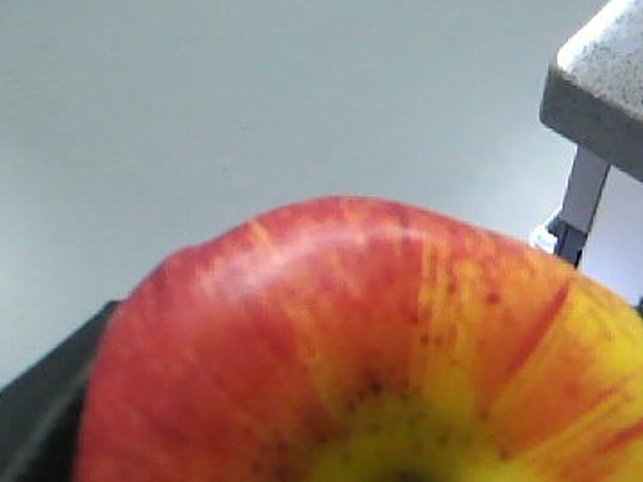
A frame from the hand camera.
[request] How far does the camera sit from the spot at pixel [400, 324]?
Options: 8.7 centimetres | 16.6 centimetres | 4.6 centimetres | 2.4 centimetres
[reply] 8.7 centimetres
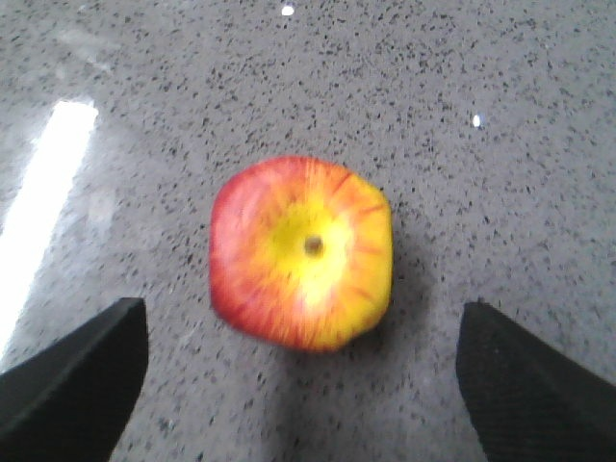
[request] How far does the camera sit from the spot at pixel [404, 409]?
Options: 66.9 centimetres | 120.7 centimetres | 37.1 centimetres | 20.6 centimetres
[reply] 20.6 centimetres
